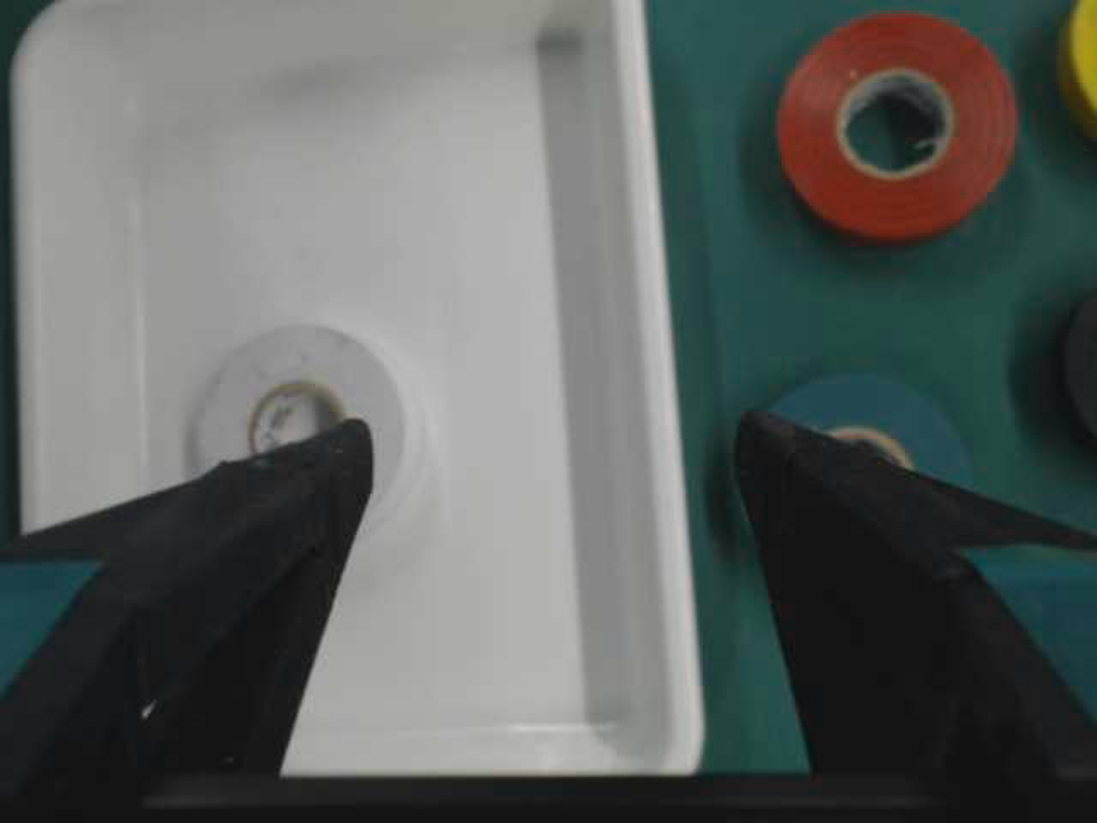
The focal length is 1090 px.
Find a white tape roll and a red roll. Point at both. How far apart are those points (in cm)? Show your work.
White tape roll: at (302, 378), depth ≈ 37.1 cm
Red roll: at (916, 55), depth ≈ 34.9 cm
Offset in the image plane ≈ 22.6 cm
Depth offset = 37.1 − 34.9 = 2.2 cm
Distance = √(offset in the image plane² + depth offset²) = √(22.6² + 2.2²) = 22.7 cm
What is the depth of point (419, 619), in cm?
38.0
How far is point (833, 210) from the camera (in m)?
0.350
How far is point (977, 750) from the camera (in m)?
0.093
